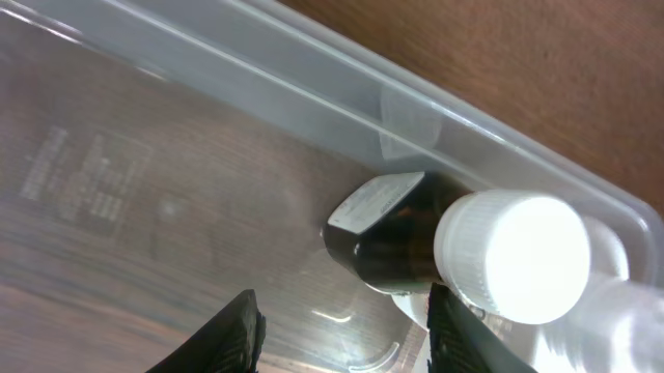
Taking depth into account, what's the distance between the spot at pixel (52, 231) and the spot at pixel (180, 265) in inches? Answer in a sentence. The estimated distance from the spot at pixel (180, 265) to the spot at pixel (52, 231) is 2.3 in.
Taking depth into account, what's the distance between the spot at pixel (121, 105) and the spot at pixel (372, 226) in inches? Answer in a sentence. The estimated distance from the spot at pixel (372, 226) to the spot at pixel (121, 105) is 5.2 in.
Taking depth into account, what's the distance between the spot at pixel (592, 205) and the spot at pixel (592, 289) in inches? Answer in a sentence. The estimated distance from the spot at pixel (592, 289) to the spot at pixel (592, 205) is 1.0 in.
How far into the scene is the spot at pixel (372, 226), counting from the camera in inches? Answer in a sentence. Looking through the camera, the spot at pixel (372, 226) is about 4.7 in away.
